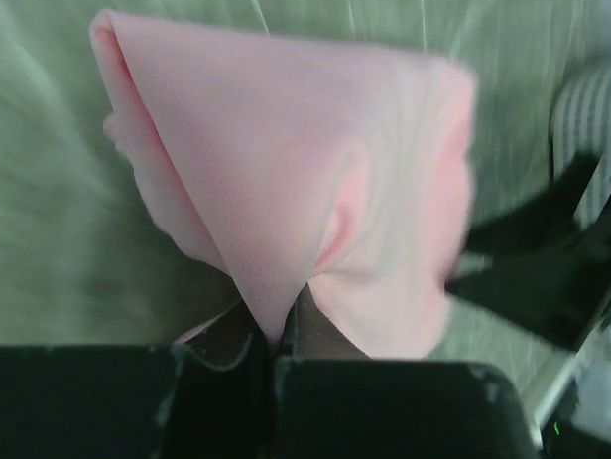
Guess how far the soft pale pink cotton t-shirt at column 282, row 162 is from the lens. Give it in inches. Spell it out.
Six inches.
From the camera's viewpoint, is the point at column 486, row 235 closer in than the point at column 151, row 189? (yes/no)
No.
In terms of depth, which comes first from the camera: the point at column 144, row 316 or the point at column 292, row 212?
The point at column 292, row 212.
Of the point at column 509, row 306 and the point at column 554, row 53, which has the smaller depth?
The point at column 509, row 306.
